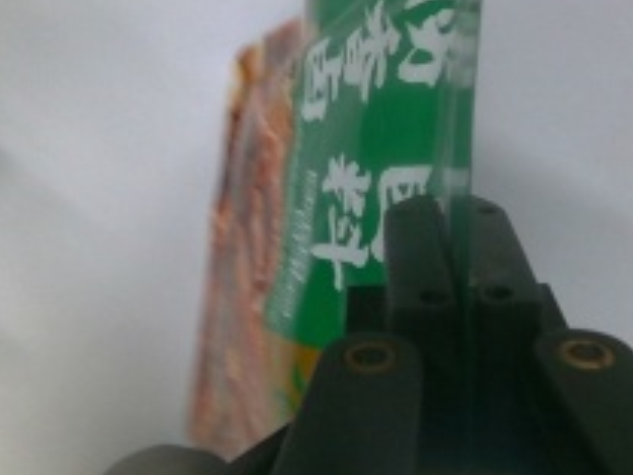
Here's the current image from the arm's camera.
Find the real distance, not the image one, between point column 190, row 220 and point column 41, row 47. In inches, please. 4.4 in
Need depth of point column 41, row 41 from the camera. In inches, please. 12.3 in
Give me the range from the camera to point column 190, row 220. In inches, please. 11.2 in
